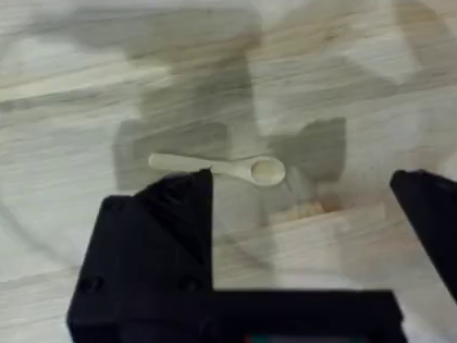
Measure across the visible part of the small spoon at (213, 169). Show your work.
True size ~ 10.9 cm
Endpoints: (153, 168), (285, 171)
Apparent size = sqrt((285 - 153)**2 + (171 - 168)**2) = 132 px
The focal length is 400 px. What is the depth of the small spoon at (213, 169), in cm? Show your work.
Distance = focal length * true size / apparent size = 400 * 10.9 / 132 = 33.0 cm
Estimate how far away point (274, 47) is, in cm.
31.7
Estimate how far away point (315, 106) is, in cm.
33.0
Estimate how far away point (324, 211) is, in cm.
34.7
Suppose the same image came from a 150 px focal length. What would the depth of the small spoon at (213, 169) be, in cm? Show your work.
Distance = focal length * true size / apparent size = 150 * 10.9 / 132 = 12.4 cm
